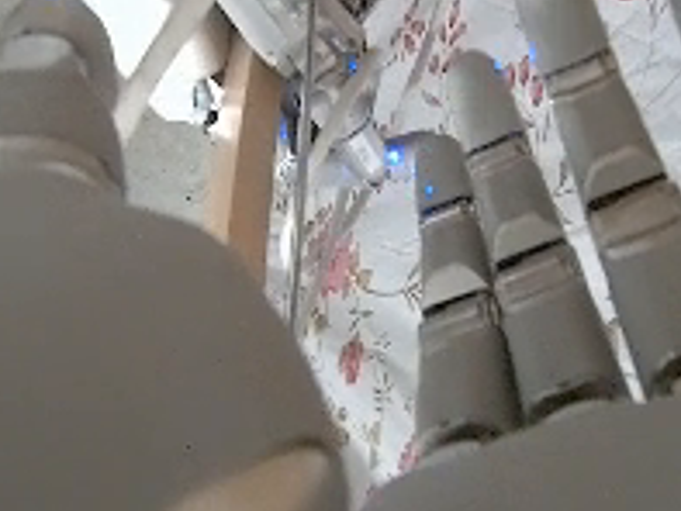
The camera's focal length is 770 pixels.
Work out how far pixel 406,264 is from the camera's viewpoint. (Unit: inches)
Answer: 27.6 in
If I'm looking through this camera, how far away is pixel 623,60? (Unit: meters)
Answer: 0.537 m
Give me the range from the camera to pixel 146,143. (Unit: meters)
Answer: 0.947 m
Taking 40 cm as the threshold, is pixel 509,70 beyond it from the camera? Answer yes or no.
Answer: yes
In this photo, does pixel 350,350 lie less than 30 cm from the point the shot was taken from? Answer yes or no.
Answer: no
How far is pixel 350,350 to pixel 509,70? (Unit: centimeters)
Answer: 28.7 cm
